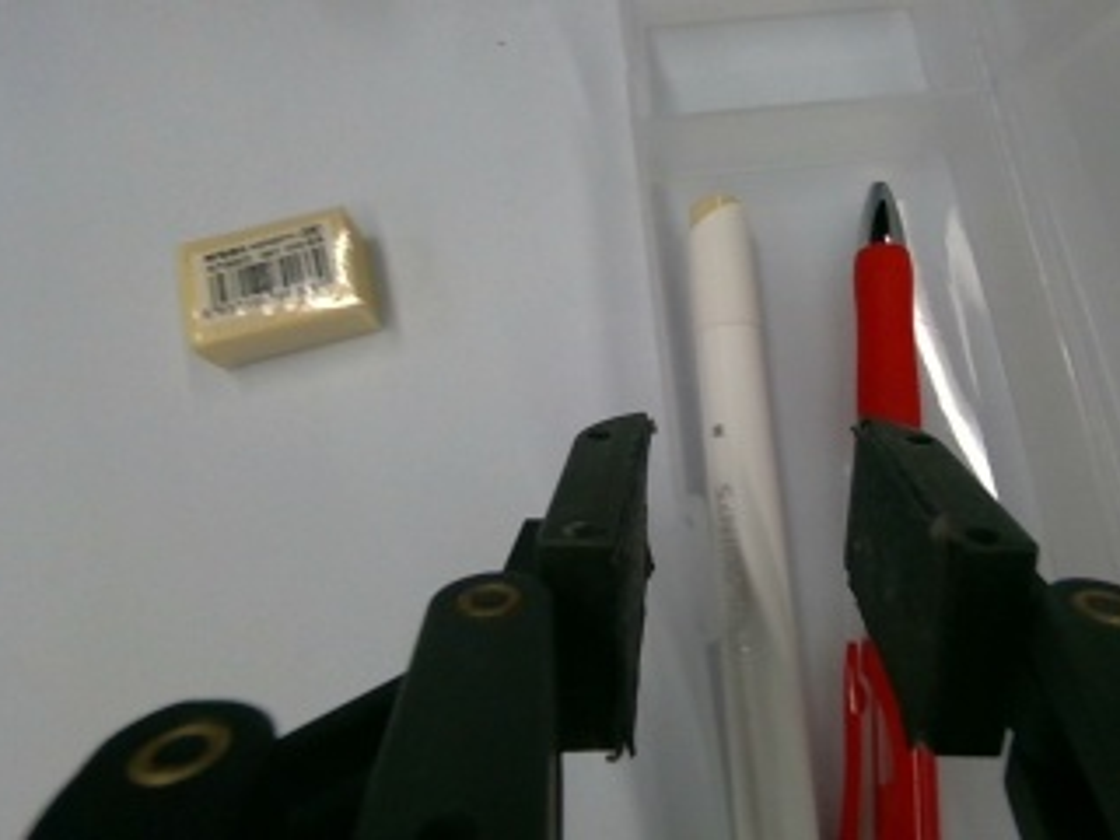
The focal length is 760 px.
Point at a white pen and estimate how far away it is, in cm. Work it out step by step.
Position in the image: (729, 316)
Opposite edges: (712, 522), (782, 515)
Span in pixels = sqrt((782 - 712)^2 + (522 - 515)^2) = 70 px
Physical span ≈ 1.2 cm
Distance from the camera = focal length * physical span / span in pixels = 760 * 1.2 / 70 = 13.0 cm
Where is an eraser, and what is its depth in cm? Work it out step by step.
Position in the image: (271, 285)
Opposite edges: (259, 224), (292, 353)
Span in pixels = sqrt((292 - 259)^2 + (353 - 224)^2) = 133 px
Physical span ≈ 2.5 cm
Distance from the camera = focal length * physical span / span in pixels = 760 * 2.5 / 133 = 14.3 cm
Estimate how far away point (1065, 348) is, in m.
0.154
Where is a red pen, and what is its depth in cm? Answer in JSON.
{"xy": [887, 334], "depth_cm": 14.3}
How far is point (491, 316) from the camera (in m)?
0.155
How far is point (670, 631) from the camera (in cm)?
13.8
